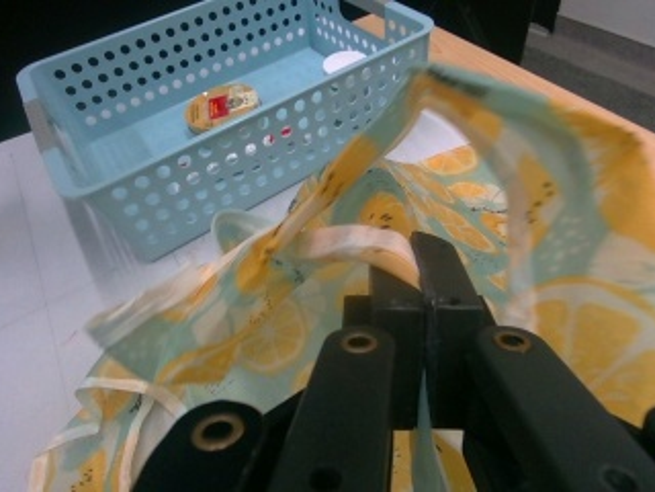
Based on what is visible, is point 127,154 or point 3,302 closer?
point 3,302

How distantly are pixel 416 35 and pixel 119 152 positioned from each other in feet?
0.96

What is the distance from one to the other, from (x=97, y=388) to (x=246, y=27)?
1.223ft

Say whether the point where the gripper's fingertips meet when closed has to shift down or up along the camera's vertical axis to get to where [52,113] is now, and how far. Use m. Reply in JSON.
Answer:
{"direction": "up", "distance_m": 0.113}

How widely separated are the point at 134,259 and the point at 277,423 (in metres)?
0.32

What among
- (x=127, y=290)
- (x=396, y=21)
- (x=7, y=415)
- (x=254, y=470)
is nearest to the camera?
(x=254, y=470)

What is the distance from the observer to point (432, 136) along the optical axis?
1.258 ft

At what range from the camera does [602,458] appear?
4.6 centimetres

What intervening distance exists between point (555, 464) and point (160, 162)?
0.943 feet

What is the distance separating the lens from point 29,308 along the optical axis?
338 mm

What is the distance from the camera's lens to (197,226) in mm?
344

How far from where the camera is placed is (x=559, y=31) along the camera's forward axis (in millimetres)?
1618

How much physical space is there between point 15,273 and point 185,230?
140mm

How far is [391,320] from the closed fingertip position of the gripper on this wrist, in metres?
0.03

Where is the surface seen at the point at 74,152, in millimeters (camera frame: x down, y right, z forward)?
(-74, -198, 369)

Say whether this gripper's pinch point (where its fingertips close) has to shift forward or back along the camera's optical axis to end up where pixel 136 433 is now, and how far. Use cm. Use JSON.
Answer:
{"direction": "forward", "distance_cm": 13.8}

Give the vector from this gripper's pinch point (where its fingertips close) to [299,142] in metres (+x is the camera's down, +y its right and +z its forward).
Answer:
(-0.086, -0.039, 0.233)

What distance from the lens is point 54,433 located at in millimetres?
273

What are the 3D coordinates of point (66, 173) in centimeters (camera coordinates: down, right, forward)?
(-4.6, -16.2, 29.2)

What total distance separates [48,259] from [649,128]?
1511 millimetres

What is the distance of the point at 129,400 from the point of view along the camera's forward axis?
261mm

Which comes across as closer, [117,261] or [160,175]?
[160,175]

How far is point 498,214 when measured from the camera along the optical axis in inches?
12.29

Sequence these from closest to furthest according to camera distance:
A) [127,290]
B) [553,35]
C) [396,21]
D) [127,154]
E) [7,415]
[7,415]
[127,290]
[396,21]
[127,154]
[553,35]

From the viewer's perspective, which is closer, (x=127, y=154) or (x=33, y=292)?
(x=33, y=292)

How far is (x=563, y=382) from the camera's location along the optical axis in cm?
5.9

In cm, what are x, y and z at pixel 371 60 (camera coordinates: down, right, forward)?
(-13.7, 3.3, 32.7)
